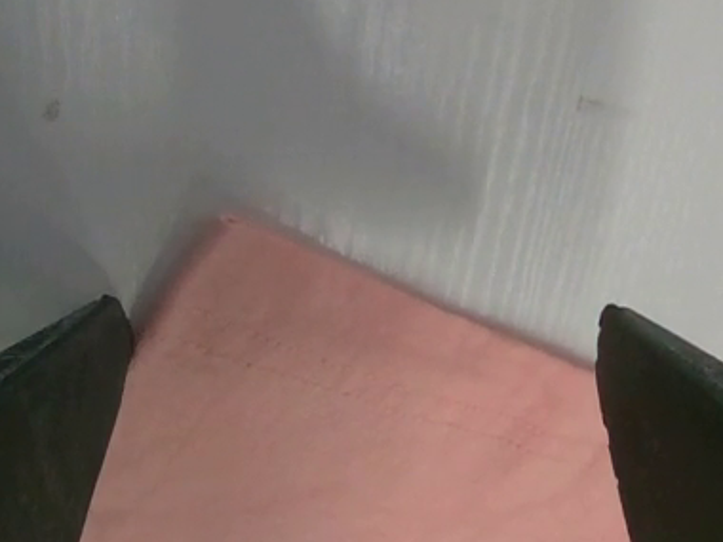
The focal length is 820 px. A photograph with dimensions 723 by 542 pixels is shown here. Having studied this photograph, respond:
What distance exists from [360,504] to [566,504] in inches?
2.44

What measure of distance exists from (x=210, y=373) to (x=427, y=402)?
5.2cm

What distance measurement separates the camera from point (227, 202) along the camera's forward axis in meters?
0.151

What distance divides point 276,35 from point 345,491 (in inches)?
4.20

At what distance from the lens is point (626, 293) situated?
197 millimetres

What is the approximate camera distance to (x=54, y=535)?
11.6 centimetres

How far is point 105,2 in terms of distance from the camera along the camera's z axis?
0.128m

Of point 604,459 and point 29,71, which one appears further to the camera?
point 604,459

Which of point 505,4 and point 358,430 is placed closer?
point 505,4

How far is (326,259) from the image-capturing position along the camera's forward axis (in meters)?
0.164

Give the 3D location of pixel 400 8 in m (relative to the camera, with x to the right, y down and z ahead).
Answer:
(0.007, -0.047, 0.146)

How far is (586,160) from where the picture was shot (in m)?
0.175

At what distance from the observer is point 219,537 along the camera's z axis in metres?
0.186

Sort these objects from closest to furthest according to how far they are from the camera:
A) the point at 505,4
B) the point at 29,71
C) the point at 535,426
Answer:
the point at 29,71
the point at 505,4
the point at 535,426

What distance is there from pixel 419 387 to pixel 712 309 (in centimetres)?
8.2

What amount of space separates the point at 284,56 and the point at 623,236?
92mm

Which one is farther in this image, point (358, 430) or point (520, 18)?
point (358, 430)

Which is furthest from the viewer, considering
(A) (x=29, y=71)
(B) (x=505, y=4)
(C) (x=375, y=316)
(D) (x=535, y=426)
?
(D) (x=535, y=426)

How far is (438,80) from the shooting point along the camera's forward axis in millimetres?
155

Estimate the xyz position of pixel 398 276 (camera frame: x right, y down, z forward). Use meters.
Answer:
(0.008, 0.001, 0.172)

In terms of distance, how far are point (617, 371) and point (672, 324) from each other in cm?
8.3

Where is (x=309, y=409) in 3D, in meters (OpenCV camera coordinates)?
(-0.011, 0.030, 0.179)

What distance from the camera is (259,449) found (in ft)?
0.588
